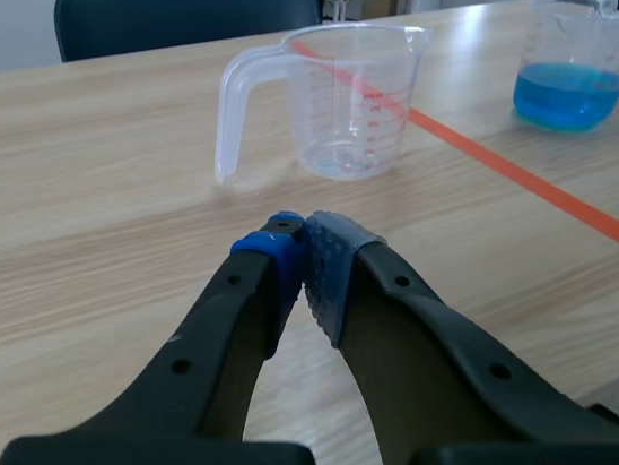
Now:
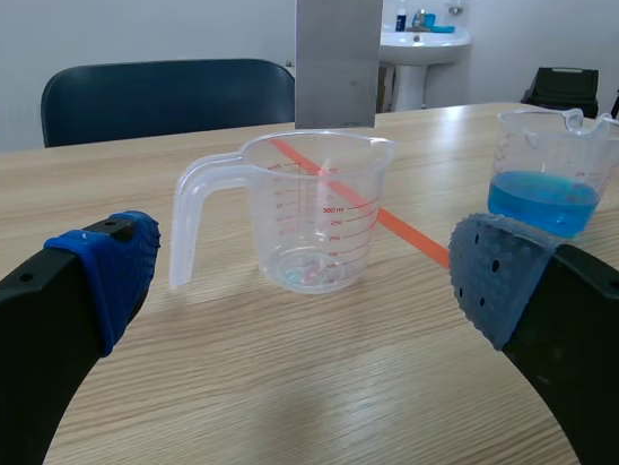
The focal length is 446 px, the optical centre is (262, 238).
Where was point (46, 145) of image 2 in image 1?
[64, 59]
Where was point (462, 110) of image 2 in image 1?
[484, 8]
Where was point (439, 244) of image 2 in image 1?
[465, 136]
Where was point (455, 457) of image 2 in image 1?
[485, 301]
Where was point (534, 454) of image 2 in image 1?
[553, 297]
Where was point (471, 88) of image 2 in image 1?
out of view
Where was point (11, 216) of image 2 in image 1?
[52, 126]
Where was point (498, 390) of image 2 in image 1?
[522, 252]
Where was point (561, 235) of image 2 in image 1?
[585, 124]
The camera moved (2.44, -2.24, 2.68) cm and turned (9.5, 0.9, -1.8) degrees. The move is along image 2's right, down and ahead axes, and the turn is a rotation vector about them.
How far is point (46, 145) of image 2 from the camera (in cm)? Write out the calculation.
In image 1: (64, 59)
Lens distortion: small
With the camera's turn undone = (64, 59) rotated by (-9.5, -0.9, 1.8) degrees = (70, 133)
Disparity in x = 70 - 46 = 24 px
Pixels from centre = 70 - 262 = -192 px
Depth = (focal length * move right - pixels from centre * move ahead) / disparity = (446 * 2.44 - (-192) * 2.68) / 24 = (1088.24 - (-514.56)) / 24 = 1602.8 / 24 = 66.8 cm
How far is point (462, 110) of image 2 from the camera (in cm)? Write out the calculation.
In image 1: (484, 8)
Lens distortion: small
With the camera's turn undone = (484, 8) rotated by (-9.5, -0.9, 1.8) degrees = (467, 103)
Disparity in y = 103 - 110 = -7 px, too small to triangulate
Depth ~ 79.3 cm
